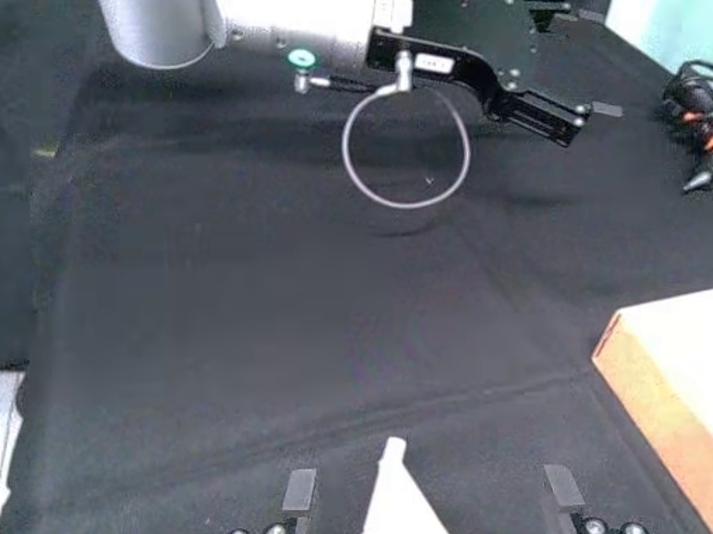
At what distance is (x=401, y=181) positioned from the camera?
40.4 centimetres

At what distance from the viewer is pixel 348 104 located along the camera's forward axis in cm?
47.3

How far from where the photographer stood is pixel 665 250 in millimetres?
375

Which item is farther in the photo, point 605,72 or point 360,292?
point 605,72

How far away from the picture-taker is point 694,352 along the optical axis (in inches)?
12.05

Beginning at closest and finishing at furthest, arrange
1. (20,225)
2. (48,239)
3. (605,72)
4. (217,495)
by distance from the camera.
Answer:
(217,495) < (48,239) < (605,72) < (20,225)

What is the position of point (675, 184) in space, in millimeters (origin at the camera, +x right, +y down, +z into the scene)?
(260, -67, 437)

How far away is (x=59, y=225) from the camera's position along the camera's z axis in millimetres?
345

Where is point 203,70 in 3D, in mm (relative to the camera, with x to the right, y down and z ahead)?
(-131, -168, 490)

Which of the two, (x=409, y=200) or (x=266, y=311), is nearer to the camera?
(x=266, y=311)

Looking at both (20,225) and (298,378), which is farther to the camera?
(20,225)

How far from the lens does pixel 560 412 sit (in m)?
0.272

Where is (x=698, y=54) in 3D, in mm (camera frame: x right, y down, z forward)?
(560, -350, 886)

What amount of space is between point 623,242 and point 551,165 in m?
0.096

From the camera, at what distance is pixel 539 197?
1.337ft

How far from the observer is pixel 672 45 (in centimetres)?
93.1

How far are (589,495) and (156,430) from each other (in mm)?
198

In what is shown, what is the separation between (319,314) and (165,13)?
173mm

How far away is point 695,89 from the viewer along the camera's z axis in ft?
1.568

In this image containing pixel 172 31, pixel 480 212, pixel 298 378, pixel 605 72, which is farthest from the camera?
pixel 605 72

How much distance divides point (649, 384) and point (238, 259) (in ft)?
0.762

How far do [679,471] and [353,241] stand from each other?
218 mm

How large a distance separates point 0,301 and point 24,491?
879 millimetres
